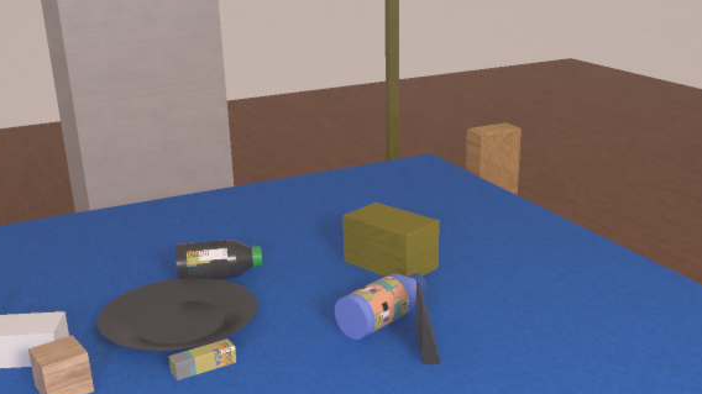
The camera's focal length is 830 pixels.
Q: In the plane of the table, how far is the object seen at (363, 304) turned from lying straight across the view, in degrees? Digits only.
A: 46
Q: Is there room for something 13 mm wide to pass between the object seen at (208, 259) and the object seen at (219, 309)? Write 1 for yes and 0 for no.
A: 0
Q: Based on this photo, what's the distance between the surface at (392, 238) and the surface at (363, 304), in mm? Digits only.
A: 183
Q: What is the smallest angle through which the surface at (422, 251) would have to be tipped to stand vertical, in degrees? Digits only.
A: 0
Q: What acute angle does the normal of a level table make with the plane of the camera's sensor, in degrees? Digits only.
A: 20
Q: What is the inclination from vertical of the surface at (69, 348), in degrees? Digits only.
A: 90
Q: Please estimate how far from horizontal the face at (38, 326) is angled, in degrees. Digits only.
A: 0
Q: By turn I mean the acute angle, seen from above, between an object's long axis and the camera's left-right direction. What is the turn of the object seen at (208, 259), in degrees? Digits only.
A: 9
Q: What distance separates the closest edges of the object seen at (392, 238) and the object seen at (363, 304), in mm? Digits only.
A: 46
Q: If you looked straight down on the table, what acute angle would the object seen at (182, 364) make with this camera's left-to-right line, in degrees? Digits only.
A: 31
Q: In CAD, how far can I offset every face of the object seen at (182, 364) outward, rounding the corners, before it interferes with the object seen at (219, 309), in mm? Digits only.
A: 7
